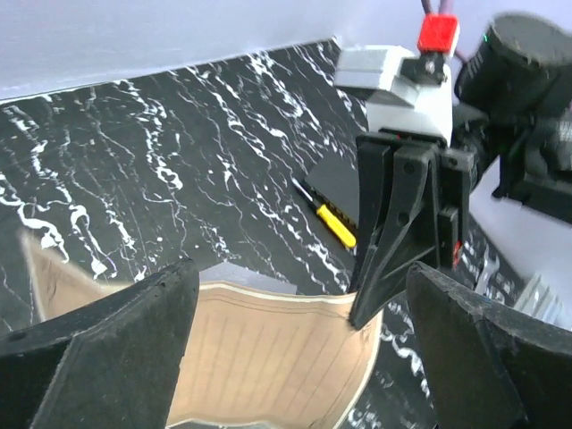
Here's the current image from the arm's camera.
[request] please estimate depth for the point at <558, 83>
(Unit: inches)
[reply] Approximately 9.6 in.
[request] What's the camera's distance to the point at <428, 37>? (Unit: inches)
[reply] It's 8.1 in away.
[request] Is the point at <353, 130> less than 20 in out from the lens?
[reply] no
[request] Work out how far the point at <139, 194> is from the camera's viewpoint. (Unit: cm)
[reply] It's 53.5 cm away.
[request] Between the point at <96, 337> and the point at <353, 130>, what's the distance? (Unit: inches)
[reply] approx 29.7 in
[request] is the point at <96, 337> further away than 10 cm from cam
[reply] no
